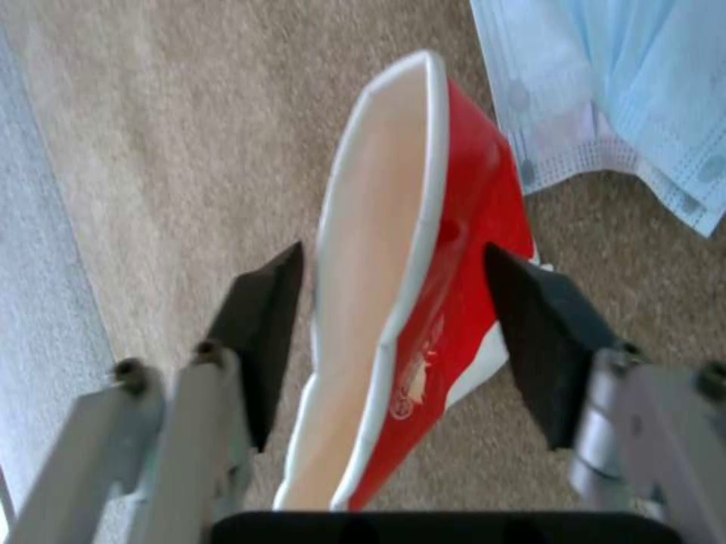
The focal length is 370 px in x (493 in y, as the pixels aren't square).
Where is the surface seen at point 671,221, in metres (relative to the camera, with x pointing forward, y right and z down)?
(0.146, 0.124, -0.015)

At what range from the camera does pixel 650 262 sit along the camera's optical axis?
153 millimetres

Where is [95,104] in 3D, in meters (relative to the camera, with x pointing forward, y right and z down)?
(0.357, -0.264, -0.122)

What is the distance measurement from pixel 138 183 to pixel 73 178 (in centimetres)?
15.8

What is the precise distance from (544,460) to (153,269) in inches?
13.87

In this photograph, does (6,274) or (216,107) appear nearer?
(216,107)

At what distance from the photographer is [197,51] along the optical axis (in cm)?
25.2

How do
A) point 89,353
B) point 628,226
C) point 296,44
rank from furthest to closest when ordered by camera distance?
point 89,353
point 296,44
point 628,226

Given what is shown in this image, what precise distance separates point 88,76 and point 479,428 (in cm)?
42.1

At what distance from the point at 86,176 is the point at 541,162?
1.501ft

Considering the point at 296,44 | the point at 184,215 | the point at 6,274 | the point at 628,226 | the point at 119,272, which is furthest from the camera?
the point at 6,274

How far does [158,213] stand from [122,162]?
0.203 feet

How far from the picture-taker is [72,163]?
42.1cm

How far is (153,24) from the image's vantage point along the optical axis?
277mm

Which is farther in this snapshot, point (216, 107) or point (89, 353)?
point (89, 353)

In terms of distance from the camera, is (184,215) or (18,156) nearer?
(184,215)

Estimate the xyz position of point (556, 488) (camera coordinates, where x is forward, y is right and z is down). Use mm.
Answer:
(190, 101, 86)

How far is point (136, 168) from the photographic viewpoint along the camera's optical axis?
0.335 meters

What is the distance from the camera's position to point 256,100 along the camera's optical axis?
0.229m

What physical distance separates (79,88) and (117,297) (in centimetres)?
17.2

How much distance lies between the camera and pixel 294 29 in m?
0.204

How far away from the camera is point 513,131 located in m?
0.172

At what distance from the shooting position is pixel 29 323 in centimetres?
69.3
